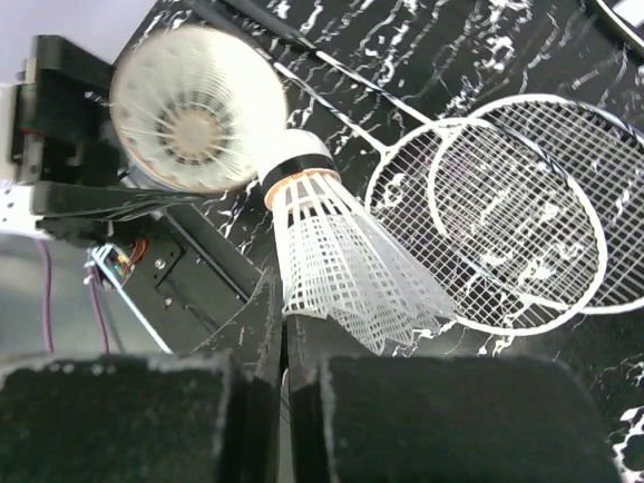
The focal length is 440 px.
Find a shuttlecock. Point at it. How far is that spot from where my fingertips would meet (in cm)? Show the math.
Where the fingertips would meet: at (286, 277), depth ~ 14.9 cm
Shuttlecock: at (196, 99), depth ~ 18.8 cm
Forward = object depth - fingertip depth = 18.8 - 14.9 = 3.9 cm
Right of the fingertips ~ -3.9 cm
Down from the fingertips ~ -7.2 cm
Straight-line distance = sqrt(forward**2 + right**2 + down**2) = sqrt(3.9**2 + (-3.9)**2 + (-7.2)**2) = 9.1 cm
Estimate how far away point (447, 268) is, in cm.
46.5
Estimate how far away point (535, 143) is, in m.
0.451
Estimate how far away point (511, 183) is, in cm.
45.4
